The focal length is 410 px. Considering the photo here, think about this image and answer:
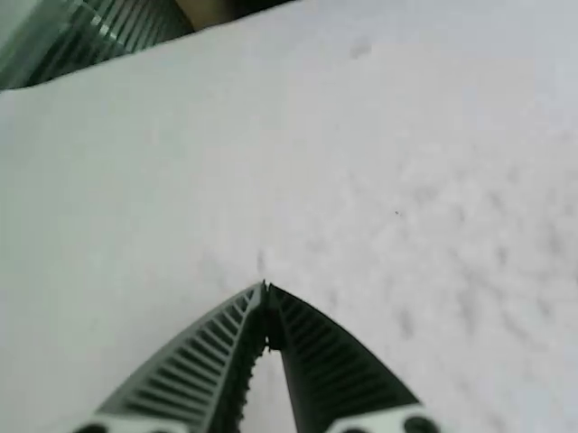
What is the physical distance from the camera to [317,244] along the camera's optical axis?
0.787 ft

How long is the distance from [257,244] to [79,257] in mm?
144

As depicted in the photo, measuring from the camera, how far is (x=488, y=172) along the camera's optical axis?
0.229 meters

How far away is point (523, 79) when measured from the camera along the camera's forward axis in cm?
25.8

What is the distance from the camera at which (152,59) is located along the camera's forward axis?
1.467 ft

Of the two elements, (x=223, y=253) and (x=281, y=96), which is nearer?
(x=223, y=253)

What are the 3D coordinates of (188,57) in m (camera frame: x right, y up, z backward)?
(-0.105, 0.164, -0.422)

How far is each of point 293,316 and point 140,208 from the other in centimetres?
22.8

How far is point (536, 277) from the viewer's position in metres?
0.190

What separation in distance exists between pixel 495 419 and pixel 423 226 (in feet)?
0.318

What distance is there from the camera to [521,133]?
23.6cm

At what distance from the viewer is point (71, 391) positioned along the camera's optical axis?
0.784 feet

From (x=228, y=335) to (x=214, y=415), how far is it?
25 millimetres

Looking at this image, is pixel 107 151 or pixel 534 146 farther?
pixel 107 151

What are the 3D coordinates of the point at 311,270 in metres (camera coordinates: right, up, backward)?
(0.012, -0.031, -0.232)

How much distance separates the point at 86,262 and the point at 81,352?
70 millimetres

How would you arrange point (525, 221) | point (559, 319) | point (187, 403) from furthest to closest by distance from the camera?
1. point (525, 221)
2. point (559, 319)
3. point (187, 403)

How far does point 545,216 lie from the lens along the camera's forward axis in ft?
0.672

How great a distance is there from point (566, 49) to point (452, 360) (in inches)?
8.50

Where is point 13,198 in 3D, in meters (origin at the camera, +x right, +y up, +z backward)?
(-0.255, 0.016, -0.378)

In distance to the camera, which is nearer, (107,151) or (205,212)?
(205,212)

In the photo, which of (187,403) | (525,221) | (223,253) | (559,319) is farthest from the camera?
(223,253)

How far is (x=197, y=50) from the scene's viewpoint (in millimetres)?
424
